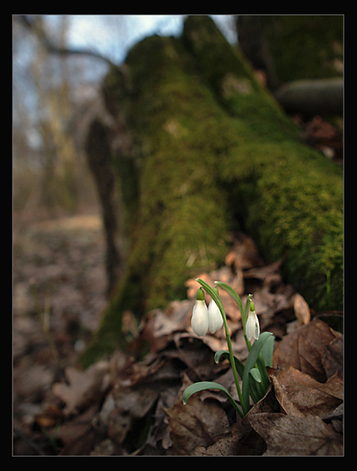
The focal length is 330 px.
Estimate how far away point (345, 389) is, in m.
0.284
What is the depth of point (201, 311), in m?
0.262
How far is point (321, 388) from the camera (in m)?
0.283
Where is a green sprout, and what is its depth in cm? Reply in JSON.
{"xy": [254, 355], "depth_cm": 26.7}
